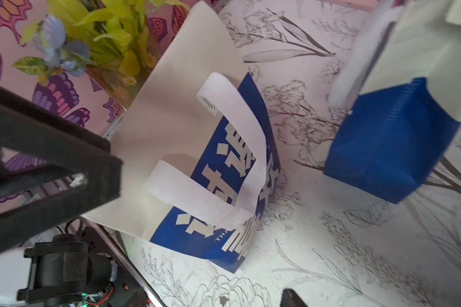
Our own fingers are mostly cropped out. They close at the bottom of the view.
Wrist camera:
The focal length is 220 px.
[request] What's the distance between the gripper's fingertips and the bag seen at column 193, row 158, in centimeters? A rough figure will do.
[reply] about 11 cm
